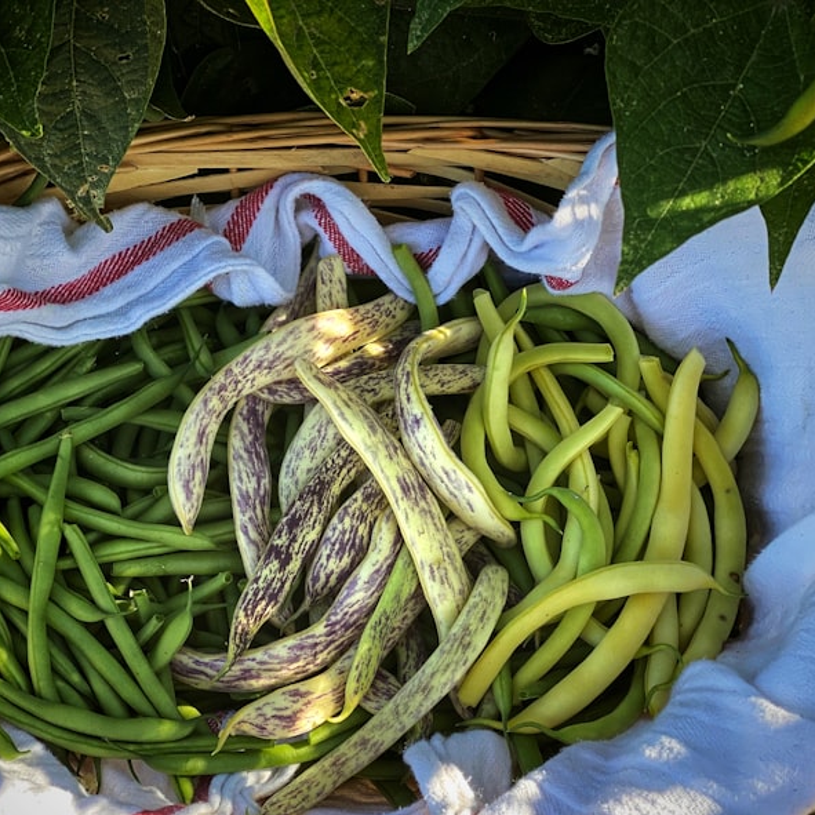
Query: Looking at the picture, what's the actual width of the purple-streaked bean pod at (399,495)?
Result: 1.5 cm
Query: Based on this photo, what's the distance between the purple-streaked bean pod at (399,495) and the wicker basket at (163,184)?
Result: 17.4 cm
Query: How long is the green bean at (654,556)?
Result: 16.0 cm
